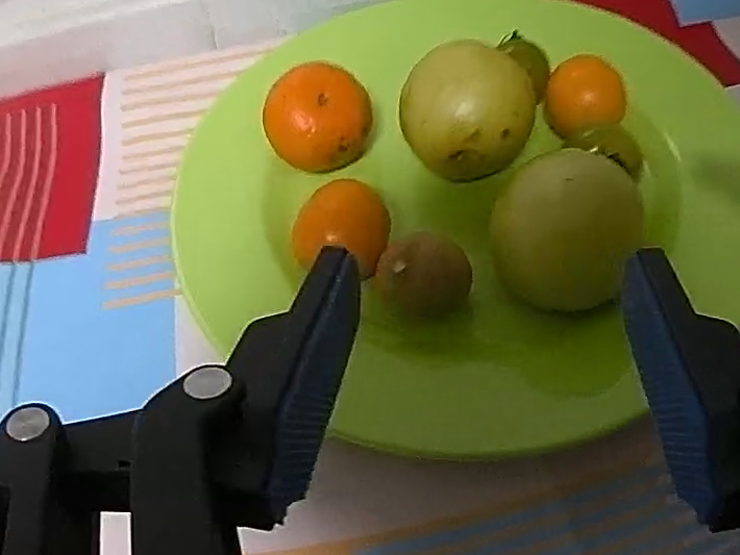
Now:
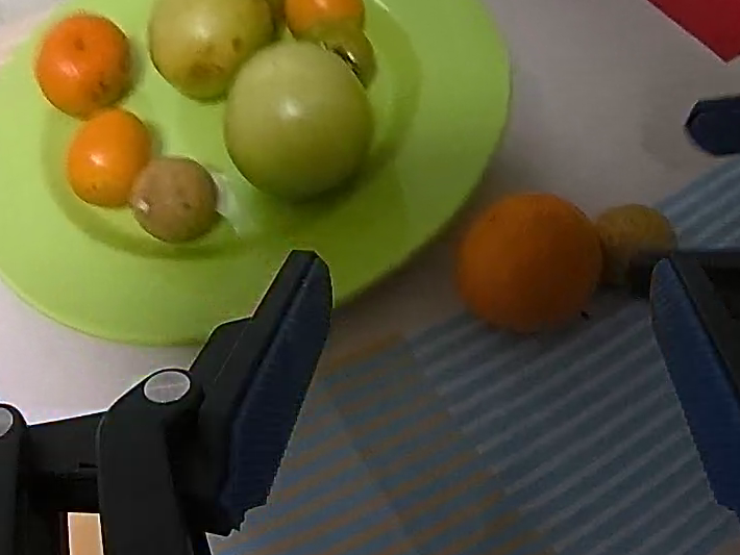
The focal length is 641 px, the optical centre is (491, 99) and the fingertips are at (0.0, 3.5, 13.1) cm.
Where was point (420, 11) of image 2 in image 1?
[681, 115]
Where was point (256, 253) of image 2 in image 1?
[487, 363]
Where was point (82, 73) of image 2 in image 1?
[320, 130]
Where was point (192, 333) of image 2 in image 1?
[403, 440]
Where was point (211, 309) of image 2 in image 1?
[426, 415]
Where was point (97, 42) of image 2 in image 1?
[339, 98]
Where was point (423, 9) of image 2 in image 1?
[684, 113]
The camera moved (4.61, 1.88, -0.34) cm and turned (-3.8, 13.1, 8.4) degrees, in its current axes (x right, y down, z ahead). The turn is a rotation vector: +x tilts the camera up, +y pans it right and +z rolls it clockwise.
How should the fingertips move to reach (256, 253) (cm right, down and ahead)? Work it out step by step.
In image 1: (487, 363)
Lens distortion: too large to triangulate
Depth by eye: about 18.1 cm
Right of the camera: about -7.1 cm
Down from the camera: about 4.7 cm
Offset = (right, down, depth) - fingertips = (-7.1, 4.7, 18.1) - (0.0, 3.5, 13.1) = (-7.1, 1.2, 5.0) cm
Between the fingers? no
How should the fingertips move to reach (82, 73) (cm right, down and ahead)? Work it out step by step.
In image 1: (320, 130)
Lens distortion: too large to triangulate
Depth by eye: about 20.7 cm
Right of the camera: about -15.5 cm
Down from the camera: about -1.0 cm
Offset = (right, down, depth) - fingertips = (-15.5, -1.0, 20.7) - (0.0, 3.5, 13.1) = (-15.5, -4.5, 7.6) cm
Between the fingers? no
